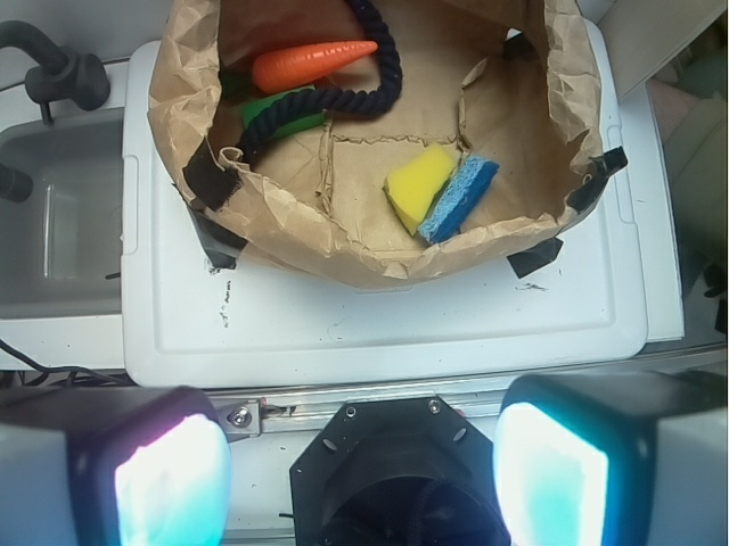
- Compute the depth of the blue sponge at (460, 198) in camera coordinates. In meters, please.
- 0.262 meters.
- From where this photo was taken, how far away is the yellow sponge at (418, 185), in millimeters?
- 275 millimeters.
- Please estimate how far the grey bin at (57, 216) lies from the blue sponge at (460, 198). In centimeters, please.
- 33.2 centimeters.
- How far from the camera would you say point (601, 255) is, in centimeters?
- 29.2 centimeters.
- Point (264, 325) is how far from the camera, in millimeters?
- 292 millimeters.
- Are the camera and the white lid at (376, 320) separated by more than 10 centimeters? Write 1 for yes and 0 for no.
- 1
